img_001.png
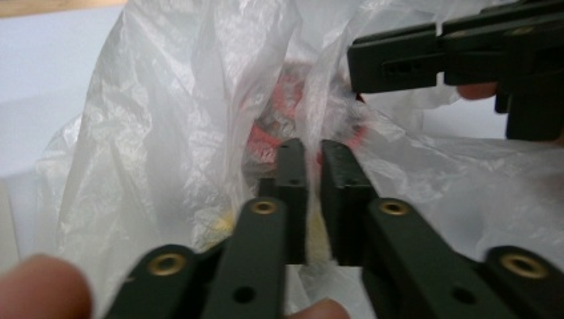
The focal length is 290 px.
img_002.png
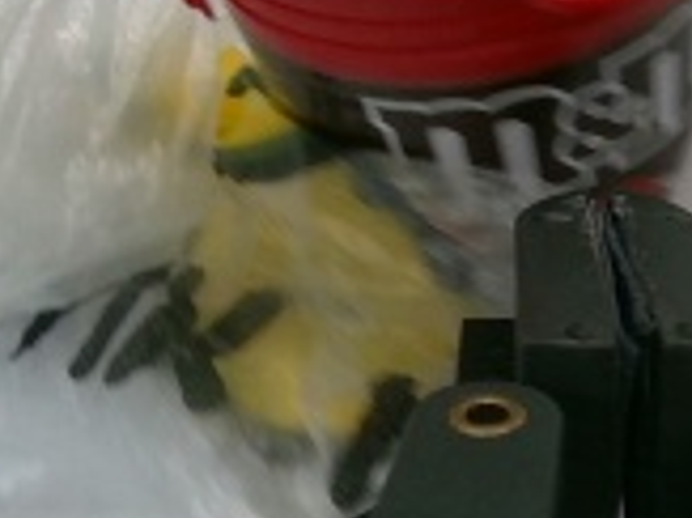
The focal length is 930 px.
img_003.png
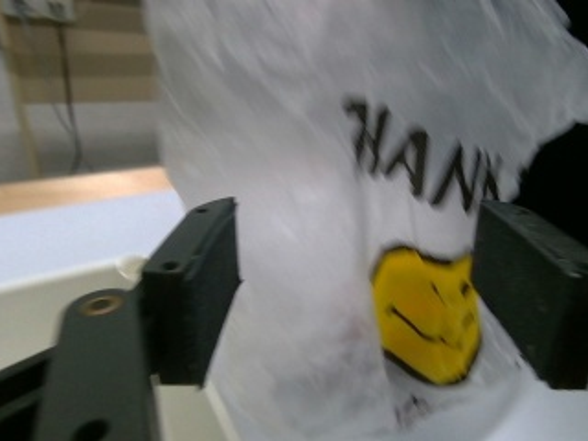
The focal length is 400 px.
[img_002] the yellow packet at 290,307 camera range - 13.7 cm
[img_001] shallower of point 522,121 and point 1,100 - Point 522,121
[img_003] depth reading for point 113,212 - 38.5 cm
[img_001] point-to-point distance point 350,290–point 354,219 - 9.6 cm
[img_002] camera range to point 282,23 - 11.3 cm
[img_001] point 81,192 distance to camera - 16.3 cm
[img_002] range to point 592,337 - 7.6 cm
